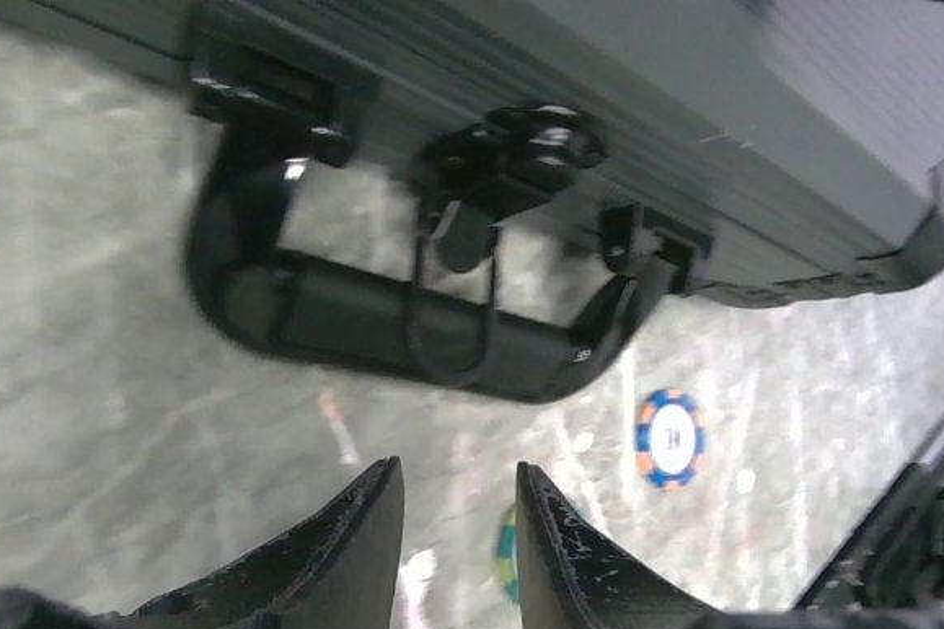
[request] Lateral offset, tool tip to the case located at [734, 139]?
(A) 6.2 centimeters to the left (B) 6.2 centimeters to the right
[reply] B
